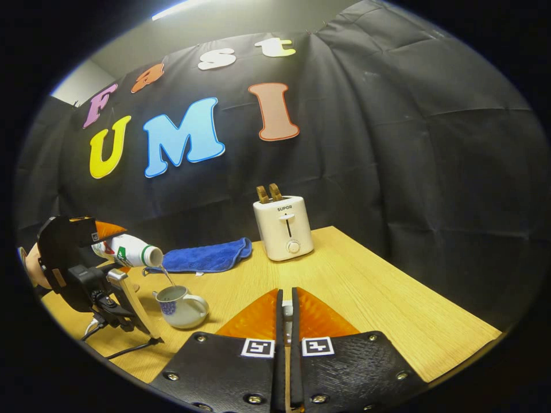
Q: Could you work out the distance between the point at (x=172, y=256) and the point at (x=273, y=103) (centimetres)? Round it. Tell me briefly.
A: About 77 cm.
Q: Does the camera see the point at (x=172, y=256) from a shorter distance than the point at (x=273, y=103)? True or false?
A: True.
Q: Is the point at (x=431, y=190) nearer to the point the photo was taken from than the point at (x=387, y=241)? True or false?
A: True.
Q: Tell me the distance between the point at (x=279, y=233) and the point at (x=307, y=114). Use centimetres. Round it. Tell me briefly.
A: My estimate is 59 cm.
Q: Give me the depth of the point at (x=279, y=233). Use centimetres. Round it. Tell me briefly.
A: 44 cm, roughly.
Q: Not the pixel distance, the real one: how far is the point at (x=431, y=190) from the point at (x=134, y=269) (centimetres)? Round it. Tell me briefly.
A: Somewhere around 103 cm.
